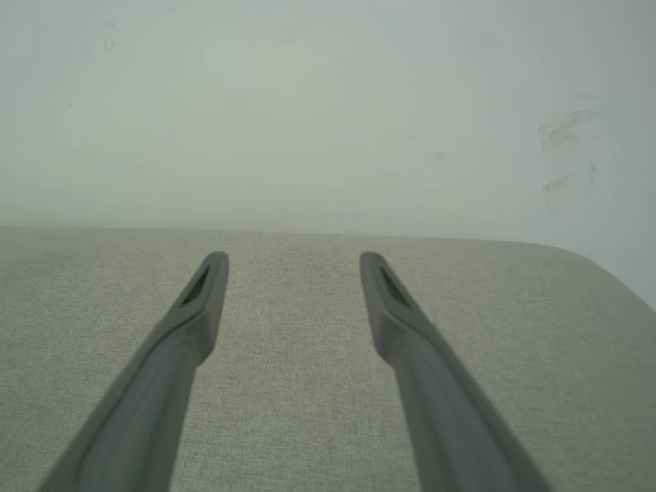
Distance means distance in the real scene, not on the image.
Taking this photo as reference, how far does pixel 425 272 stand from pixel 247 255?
212mm

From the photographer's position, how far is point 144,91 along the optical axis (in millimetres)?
526

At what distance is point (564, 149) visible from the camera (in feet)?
1.921

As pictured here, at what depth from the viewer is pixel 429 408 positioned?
6.5 centimetres

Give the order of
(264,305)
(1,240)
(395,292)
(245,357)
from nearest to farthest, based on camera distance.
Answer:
(395,292)
(245,357)
(264,305)
(1,240)

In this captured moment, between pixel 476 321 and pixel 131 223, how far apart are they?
25.34 inches

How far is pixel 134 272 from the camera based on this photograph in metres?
0.365

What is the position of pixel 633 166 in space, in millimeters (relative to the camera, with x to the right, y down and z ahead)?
(515, -135, 599)

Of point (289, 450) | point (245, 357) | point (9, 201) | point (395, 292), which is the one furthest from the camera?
point (9, 201)

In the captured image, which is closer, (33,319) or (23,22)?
(33,319)

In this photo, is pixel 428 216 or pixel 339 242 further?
pixel 428 216

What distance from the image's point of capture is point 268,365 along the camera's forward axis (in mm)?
265

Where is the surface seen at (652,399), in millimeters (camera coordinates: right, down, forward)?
(251, 119, 272)

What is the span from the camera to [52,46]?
0.486m

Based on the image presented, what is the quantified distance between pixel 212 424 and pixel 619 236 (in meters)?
0.778

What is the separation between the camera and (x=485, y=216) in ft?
2.123

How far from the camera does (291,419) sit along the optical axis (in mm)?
230

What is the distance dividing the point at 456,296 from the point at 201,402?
26.4cm

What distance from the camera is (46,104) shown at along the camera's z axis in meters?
0.532

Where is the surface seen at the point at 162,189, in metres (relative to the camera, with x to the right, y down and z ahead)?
(-0.322, -0.110, 0.615)

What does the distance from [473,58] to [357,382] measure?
1.652 feet

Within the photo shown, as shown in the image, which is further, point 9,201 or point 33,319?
point 9,201

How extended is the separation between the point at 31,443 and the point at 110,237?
30.7 centimetres
